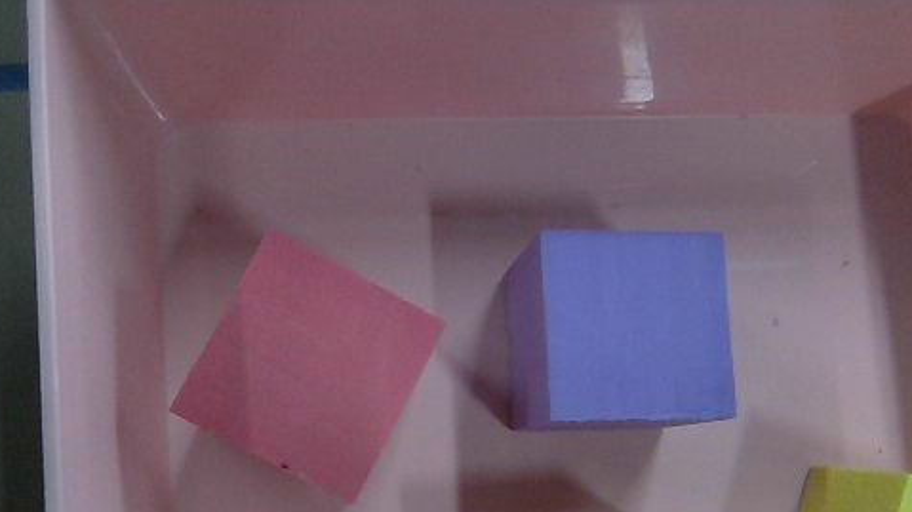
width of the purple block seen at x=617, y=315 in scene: 7.5cm.
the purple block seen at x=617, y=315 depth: 28.4cm.
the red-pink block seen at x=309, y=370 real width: 6.2cm.
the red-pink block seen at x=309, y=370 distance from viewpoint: 27.3cm.
